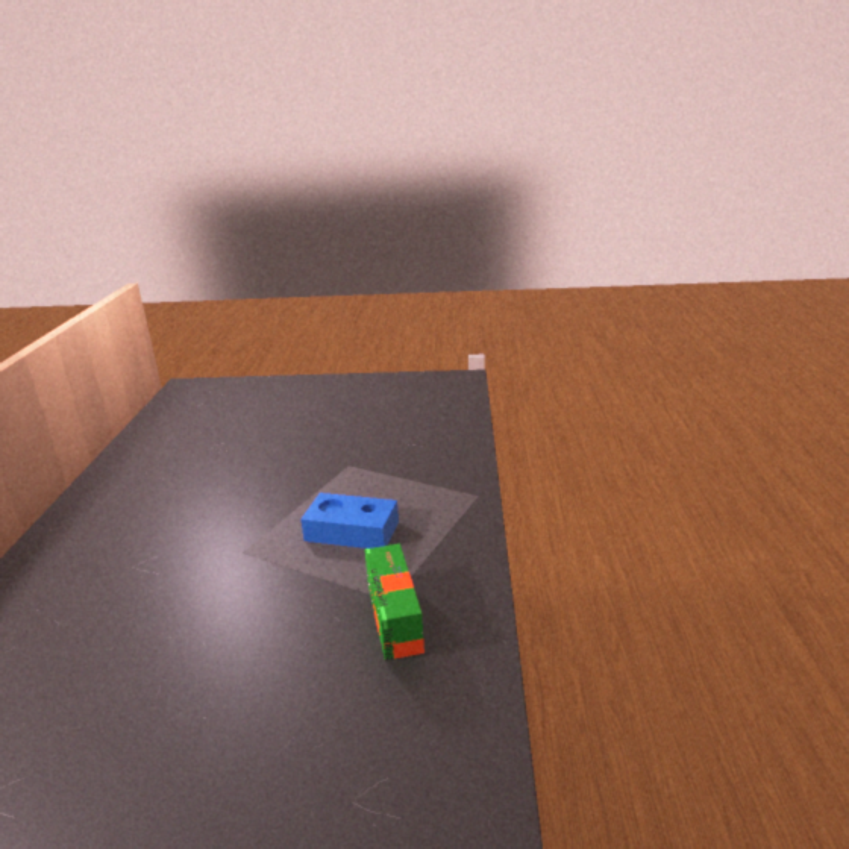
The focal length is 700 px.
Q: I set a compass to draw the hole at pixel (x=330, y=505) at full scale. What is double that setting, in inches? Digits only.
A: 1.4
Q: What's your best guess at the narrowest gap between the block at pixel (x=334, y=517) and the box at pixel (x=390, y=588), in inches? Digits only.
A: 2.7
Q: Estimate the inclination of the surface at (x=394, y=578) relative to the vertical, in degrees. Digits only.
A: 90
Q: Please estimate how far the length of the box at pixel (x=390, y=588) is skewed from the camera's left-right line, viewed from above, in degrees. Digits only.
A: 78
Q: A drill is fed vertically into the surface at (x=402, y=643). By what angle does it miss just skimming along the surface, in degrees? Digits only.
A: 0
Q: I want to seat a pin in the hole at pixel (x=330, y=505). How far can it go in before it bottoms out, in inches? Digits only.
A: 0.3
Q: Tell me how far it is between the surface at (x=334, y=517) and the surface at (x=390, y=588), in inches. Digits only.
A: 7.8
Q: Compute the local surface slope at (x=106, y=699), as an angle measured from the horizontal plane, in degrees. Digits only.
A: 0
